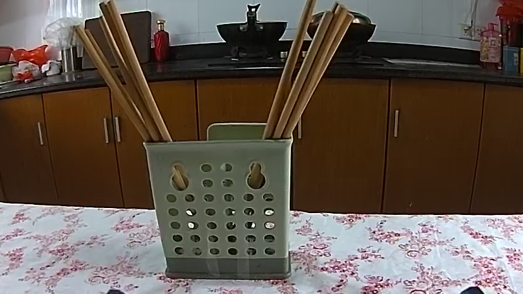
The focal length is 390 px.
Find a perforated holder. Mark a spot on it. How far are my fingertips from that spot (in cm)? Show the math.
Where the fingertips would meet: at (297, 293), depth ~ 12.9 cm
Perforated holder: at (221, 194), depth ~ 33.3 cm
Ahead = object depth - fingertip depth = 33.3 - 12.9 = 20.4 cm
Right of the fingertips ~ -6.5 cm
Down from the fingertips ~ -2.9 cm
Distance = sqrt(ahead**2 + right**2 + down**2) = sqrt(20.4**2 + (-6.5)**2 + (-2.9)**2) = 21.6 cm
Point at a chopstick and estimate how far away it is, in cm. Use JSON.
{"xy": [123, 43], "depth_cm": 26.5}
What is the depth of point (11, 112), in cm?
141.5
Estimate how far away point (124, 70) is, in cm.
27.9
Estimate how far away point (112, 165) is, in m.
1.502
